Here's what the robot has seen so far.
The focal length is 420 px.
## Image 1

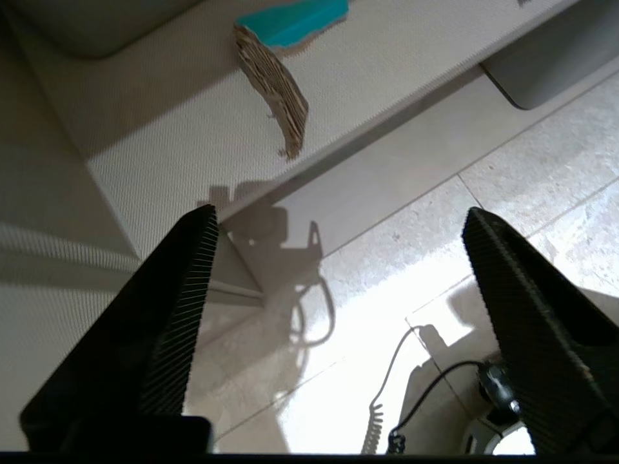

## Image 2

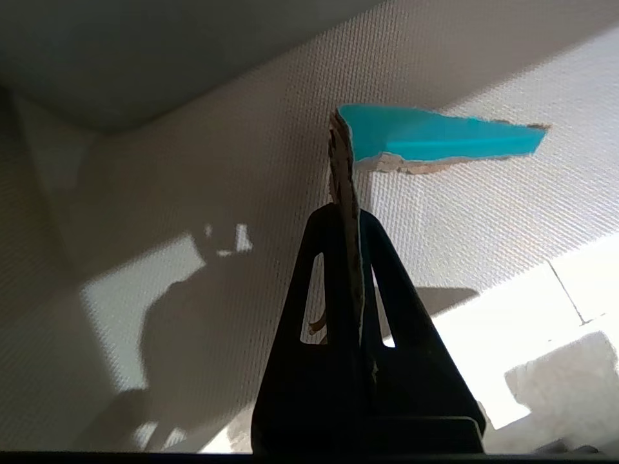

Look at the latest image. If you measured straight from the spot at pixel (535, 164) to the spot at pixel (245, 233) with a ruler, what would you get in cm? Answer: 11.8
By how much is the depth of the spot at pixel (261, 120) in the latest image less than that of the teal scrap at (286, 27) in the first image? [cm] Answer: 7.1
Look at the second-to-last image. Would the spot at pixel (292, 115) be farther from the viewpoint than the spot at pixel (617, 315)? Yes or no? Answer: no
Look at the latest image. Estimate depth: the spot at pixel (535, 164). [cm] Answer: 16.5
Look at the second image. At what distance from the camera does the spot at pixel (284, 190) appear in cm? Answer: 17.5
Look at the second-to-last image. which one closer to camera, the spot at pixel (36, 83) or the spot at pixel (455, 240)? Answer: spot at pixel (36, 83)
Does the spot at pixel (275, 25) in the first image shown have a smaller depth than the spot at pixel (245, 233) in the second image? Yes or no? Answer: no
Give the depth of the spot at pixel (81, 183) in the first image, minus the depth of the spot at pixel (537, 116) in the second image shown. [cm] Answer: 7.3
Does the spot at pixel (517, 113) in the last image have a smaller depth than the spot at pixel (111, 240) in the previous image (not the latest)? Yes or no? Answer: yes
